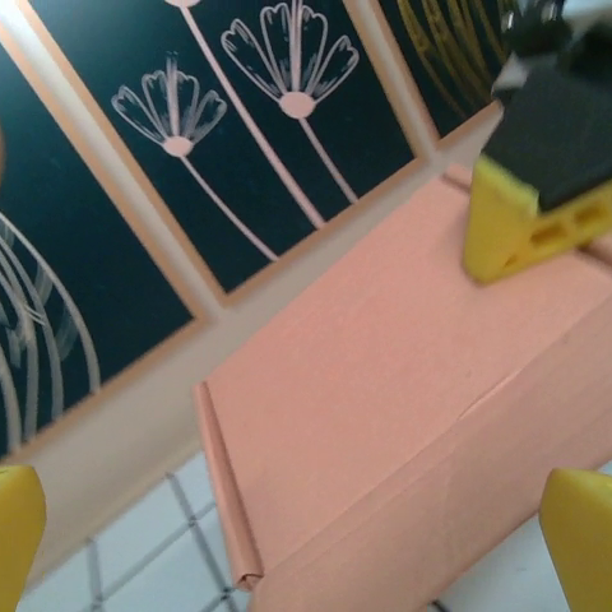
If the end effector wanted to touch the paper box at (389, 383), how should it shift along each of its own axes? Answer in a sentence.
In the end effector's own frame, reaching the paper box at (389, 383) takes a move of 0.034 meters to the right, 0.026 meters down and 0.073 meters forward.
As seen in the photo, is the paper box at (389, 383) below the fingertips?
Nope.
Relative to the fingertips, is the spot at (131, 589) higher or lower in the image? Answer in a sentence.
The spot at (131, 589) is lower in the image.
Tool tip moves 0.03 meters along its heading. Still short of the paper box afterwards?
yep
